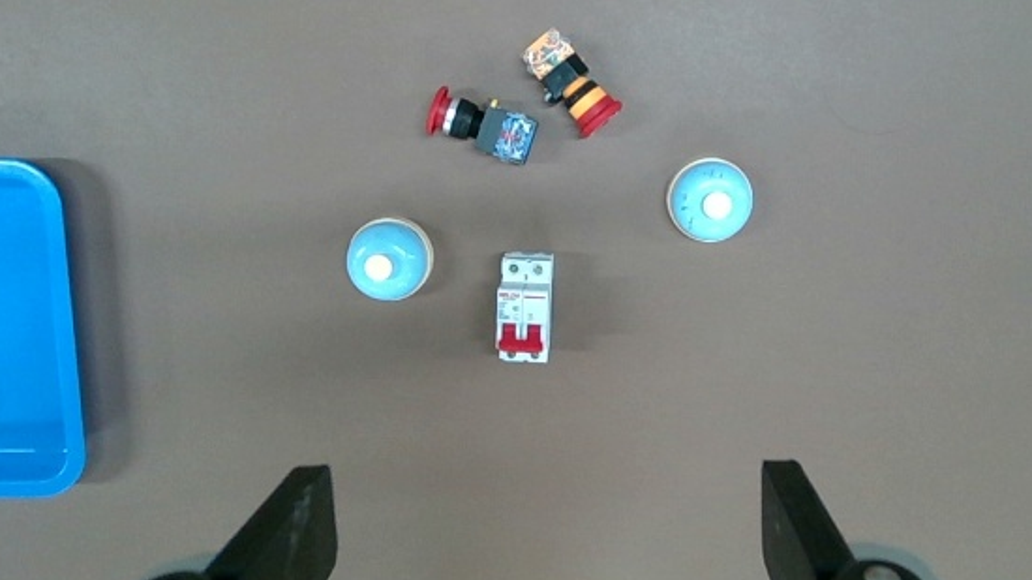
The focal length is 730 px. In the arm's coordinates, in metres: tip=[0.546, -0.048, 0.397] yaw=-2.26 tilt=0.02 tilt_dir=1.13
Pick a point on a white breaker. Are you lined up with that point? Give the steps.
White breaker: at (526, 273)
Spot straight below the gripper: (586, 225)
Gap right in the picture ≈ -0.043 m
Gap up in the picture ≈ -0.028 m
Picture right, in the arm's axes = (cos(yaw), sin(yaw)) = (cos(-2.26), sin(-2.26)) = (-0.636, -0.772)
Picture up, in the arm's axes = (-sin(yaw), cos(yaw)) = (0.772, -0.636)
Move = gap right × picture right + gap up × picture up = -0.043 × (-0.636, -0.772) + (-0.028) × (0.772, -0.636) = (0.006, 0.051) m
Target = tip + move = (0.546, -0.048) + (0.006, 0.051) = (0.552, 0.003) m
Length of the move = √(0.006² + 0.051²) = 0.051 m
Lined up (within 0.02 m)? 0.051 ≥ 0.02, so no
